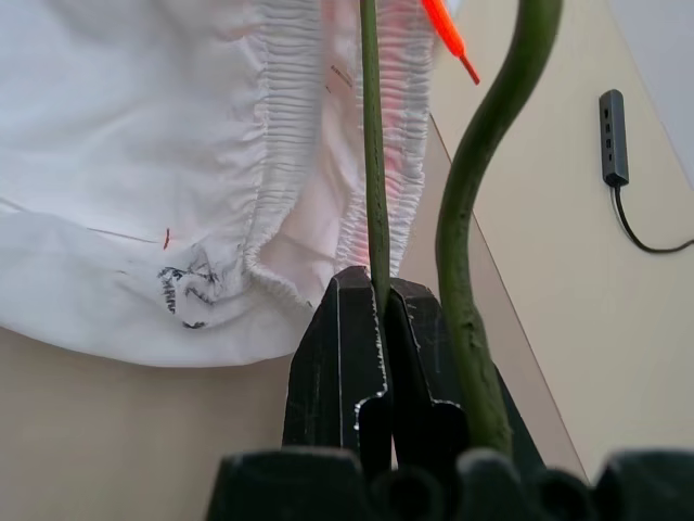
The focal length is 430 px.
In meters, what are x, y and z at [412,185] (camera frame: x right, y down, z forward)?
(0.021, -0.022, 0.127)

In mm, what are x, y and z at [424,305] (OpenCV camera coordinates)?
(14, 8, 71)

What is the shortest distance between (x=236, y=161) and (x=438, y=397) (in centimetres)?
10.4

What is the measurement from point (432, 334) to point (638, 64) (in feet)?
2.147

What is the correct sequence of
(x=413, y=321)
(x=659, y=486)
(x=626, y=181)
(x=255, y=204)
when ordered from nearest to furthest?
1. (x=659, y=486)
2. (x=413, y=321)
3. (x=255, y=204)
4. (x=626, y=181)

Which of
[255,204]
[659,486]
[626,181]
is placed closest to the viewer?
[659,486]

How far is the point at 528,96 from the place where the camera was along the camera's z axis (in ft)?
0.195

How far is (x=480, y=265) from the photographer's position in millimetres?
330

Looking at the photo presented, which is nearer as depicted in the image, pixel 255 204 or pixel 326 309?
pixel 326 309

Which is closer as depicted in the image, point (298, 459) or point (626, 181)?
point (298, 459)

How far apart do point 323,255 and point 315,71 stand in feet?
0.182

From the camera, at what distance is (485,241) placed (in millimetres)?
341

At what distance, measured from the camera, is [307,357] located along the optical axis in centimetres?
6.6

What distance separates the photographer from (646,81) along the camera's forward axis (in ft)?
1.765

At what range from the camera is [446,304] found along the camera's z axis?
62 mm

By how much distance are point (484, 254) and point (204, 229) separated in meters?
0.252

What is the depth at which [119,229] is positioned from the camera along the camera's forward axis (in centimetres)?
15.5

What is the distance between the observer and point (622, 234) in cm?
46.2

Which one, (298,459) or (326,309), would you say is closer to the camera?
(298,459)

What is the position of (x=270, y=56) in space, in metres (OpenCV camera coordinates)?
(-0.022, -0.062, 0.130)

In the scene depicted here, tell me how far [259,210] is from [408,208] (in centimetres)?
4.7

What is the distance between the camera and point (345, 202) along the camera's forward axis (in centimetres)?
12.4
